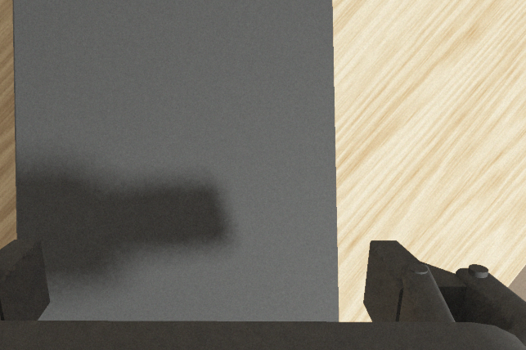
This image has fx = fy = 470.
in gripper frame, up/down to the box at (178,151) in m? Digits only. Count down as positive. -0.022
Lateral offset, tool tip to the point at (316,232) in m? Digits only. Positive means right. 0.045
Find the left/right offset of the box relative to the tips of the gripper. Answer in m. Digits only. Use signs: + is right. -0.015
